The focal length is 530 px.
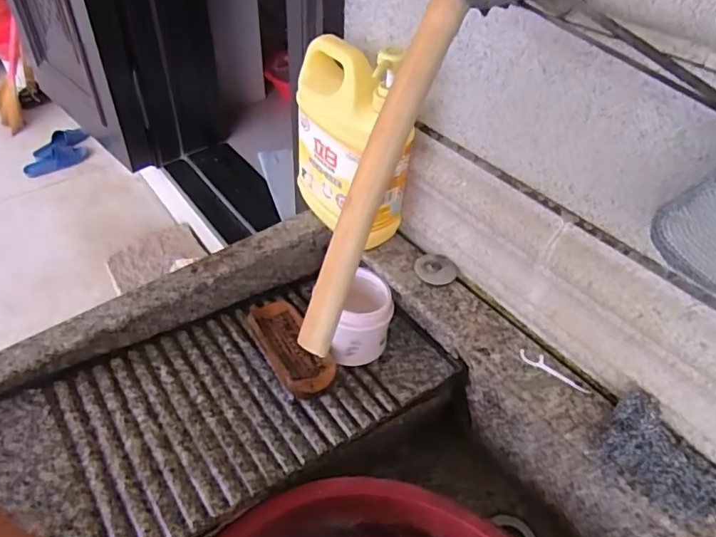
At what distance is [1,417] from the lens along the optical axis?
50.8 centimetres

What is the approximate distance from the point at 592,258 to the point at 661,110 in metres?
0.13

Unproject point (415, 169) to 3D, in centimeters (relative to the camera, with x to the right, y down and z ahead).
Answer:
(6.2, -11.0, 58.7)

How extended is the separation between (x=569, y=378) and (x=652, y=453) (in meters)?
0.10

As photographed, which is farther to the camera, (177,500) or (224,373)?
(224,373)

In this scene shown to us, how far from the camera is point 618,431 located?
48.0 cm

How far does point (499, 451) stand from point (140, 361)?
0.44m

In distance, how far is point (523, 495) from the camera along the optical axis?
2.209 feet

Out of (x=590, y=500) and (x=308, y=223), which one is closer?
(x=590, y=500)

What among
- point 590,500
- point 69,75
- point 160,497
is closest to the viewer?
point 160,497

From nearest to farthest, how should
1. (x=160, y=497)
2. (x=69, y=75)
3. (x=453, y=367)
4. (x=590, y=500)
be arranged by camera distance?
(x=160, y=497) → (x=590, y=500) → (x=453, y=367) → (x=69, y=75)

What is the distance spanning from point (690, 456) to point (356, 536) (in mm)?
295

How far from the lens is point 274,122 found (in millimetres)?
1688

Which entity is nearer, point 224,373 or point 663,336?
point 663,336

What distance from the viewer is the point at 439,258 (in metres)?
0.63

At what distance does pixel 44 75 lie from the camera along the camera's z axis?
1.79 meters

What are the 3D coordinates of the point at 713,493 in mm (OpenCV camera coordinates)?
(266, 168, 451)

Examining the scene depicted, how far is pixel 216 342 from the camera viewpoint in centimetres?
63.2

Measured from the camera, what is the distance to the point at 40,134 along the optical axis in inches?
82.98

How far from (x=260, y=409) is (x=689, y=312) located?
0.40 metres

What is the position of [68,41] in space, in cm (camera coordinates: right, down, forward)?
(-85.0, -66.3, 141.9)

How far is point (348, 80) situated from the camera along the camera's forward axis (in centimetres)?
51.5

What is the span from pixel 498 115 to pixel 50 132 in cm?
217.0
